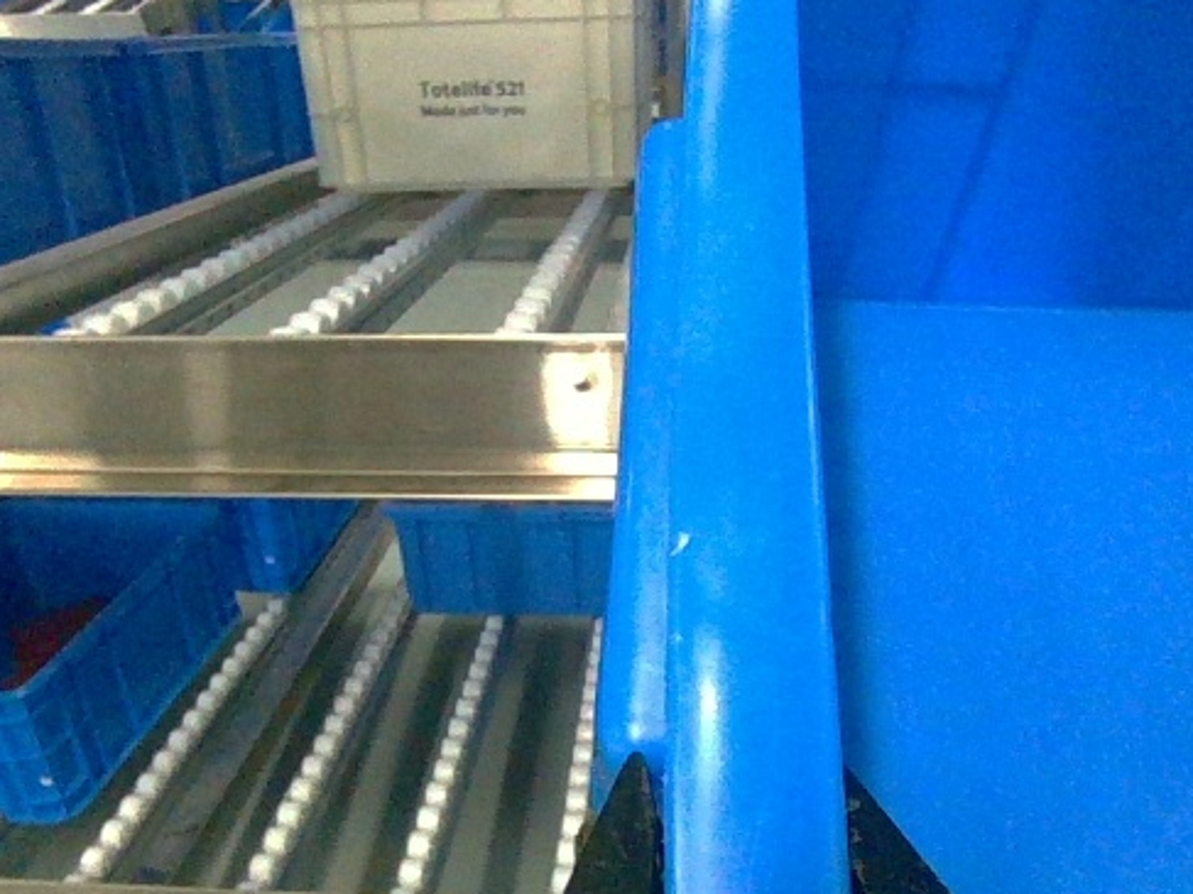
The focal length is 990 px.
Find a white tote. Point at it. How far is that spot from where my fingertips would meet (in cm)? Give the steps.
Where the fingertips would meet: at (720, 787), depth: about 10.0 cm
White tote: at (471, 74), depth: about 114.1 cm
Forward = object depth - fingertip depth = 114.1 - 10.0 = 104.1 cm
Right of the fingertips: about -19.7 cm
Down from the fingertips: about -58.9 cm
Total distance = sqrt(forward^2 + right^2 + down^2) = sqrt(104.1^2 + (-19.7)^2 + (-58.9)^2) = 121.2 cm
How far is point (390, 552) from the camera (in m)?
1.511
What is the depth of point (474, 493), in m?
0.582
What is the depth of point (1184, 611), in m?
0.260
